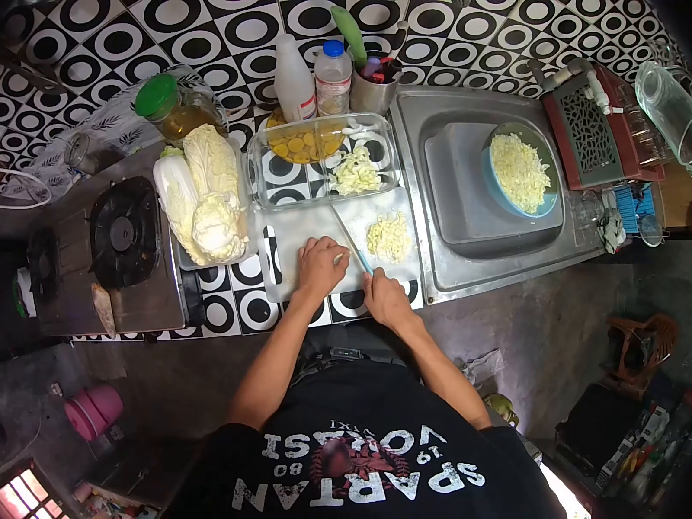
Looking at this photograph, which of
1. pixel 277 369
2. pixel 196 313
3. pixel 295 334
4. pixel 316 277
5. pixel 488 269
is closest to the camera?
pixel 277 369

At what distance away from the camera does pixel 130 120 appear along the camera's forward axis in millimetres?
382

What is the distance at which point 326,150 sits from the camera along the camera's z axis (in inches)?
20.77

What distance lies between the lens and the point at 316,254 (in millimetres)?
473

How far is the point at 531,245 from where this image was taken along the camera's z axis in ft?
2.051

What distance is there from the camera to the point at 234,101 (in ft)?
1.600

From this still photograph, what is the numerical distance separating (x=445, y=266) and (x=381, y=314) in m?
0.206

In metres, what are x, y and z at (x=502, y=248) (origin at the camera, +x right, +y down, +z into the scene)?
(0.439, -0.032, 0.654)

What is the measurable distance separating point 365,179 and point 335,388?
381mm

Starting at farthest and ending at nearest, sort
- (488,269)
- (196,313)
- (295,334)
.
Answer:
(488,269) > (196,313) > (295,334)

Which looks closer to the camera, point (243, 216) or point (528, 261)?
point (243, 216)

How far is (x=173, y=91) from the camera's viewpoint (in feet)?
0.938

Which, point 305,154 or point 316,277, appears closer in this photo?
point 316,277

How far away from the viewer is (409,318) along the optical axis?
0.421 m

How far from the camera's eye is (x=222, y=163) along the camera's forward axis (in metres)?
0.398

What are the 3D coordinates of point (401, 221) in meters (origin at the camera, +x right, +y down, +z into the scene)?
(0.115, -0.078, 0.537)

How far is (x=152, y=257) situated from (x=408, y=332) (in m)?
0.478

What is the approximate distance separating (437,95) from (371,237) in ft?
1.325

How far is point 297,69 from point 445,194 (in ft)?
1.398

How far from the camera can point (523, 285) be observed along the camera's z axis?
140.9cm

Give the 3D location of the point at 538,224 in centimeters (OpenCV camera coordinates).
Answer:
(48.9, -8.8, 54.0)

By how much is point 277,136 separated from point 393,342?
19.65 inches

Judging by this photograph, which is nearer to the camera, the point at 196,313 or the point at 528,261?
the point at 196,313
